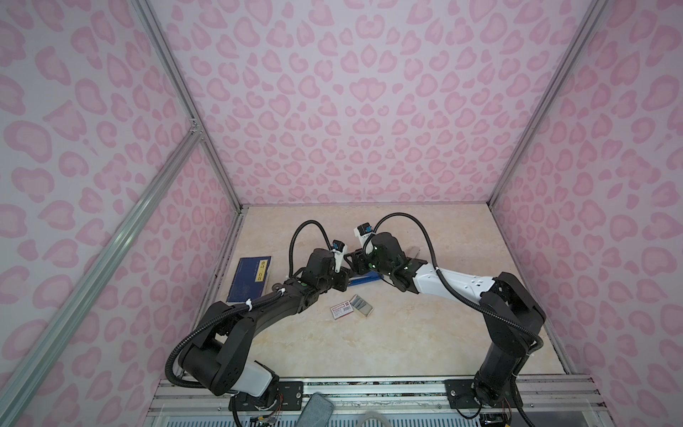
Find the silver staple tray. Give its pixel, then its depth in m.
(356, 301), 0.927 m
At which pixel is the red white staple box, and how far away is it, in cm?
(339, 311), 89.9 cm
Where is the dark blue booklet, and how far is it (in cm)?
(249, 279), 97.4 cm
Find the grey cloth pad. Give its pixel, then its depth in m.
(317, 405), 0.705 m
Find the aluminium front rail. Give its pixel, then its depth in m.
(575, 393), 0.769 m
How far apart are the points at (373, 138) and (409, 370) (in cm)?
80.6
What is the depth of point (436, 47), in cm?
79.9
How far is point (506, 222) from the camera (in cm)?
118.6
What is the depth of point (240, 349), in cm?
44.2
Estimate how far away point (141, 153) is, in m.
0.715
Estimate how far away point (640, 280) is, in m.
0.653
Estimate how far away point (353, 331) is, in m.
0.871
